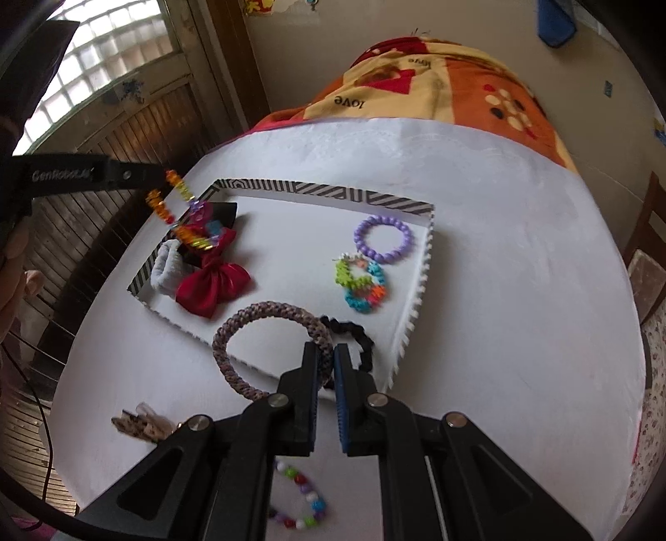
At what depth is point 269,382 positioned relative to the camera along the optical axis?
21.6 centimetres

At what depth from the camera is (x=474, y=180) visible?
282 mm

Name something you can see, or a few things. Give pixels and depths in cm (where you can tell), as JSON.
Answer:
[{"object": "white tabletop", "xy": [520, 291], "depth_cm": 22.1}, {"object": "braided grey-pink ring bracelet", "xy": [271, 345]}, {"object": "black scrunchie", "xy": [356, 333], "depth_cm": 21.9}, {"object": "patterned clip", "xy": [142, 424], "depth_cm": 17.2}, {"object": "mixed-colour bead bracelet", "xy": [300, 495]}]

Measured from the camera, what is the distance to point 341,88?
1.307 ft

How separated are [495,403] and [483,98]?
499 millimetres

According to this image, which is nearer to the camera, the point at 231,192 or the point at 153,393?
the point at 153,393

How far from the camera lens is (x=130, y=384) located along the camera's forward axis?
229 mm

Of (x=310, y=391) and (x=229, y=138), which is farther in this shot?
(x=229, y=138)

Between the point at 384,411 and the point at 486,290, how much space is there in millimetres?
224

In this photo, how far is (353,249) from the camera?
0.285 meters

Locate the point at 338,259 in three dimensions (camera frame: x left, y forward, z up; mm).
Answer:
(-19, 279, 27)

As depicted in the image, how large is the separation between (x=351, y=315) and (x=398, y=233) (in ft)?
0.389

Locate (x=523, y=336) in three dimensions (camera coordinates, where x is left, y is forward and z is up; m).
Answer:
(-0.204, 0.195, -0.053)

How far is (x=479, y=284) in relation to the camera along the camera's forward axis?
235 millimetres

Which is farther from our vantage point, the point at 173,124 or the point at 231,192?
the point at 173,124

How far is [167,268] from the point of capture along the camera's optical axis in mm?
250

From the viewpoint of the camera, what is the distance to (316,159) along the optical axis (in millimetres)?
356

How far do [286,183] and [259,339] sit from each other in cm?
20.9
